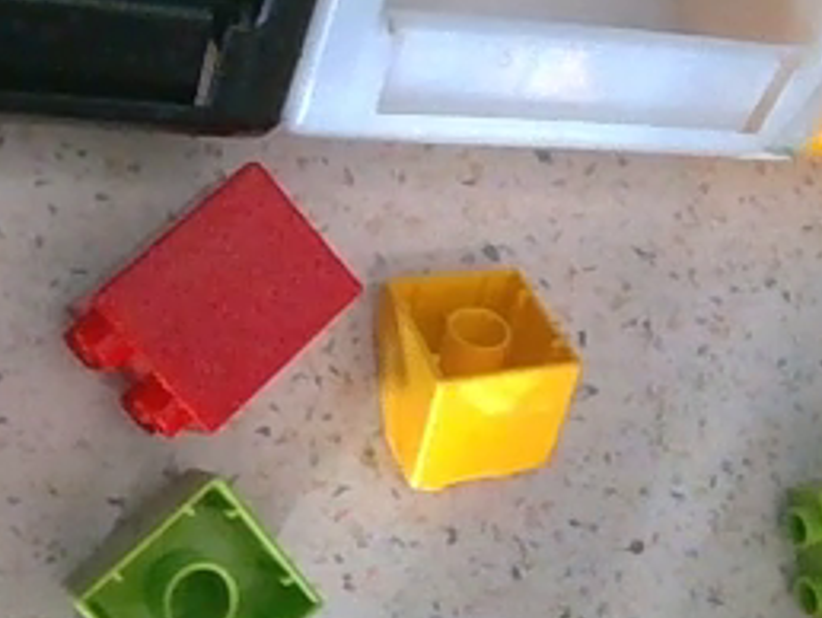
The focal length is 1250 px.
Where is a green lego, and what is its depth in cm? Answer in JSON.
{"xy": [195, 597], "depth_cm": 21.8}
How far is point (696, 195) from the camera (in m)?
0.303
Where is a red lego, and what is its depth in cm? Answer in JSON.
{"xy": [240, 285], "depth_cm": 21.9}
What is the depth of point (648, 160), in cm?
29.8
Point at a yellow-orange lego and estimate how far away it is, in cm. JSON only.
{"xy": [479, 374], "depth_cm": 23.7}
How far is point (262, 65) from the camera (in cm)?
21.7
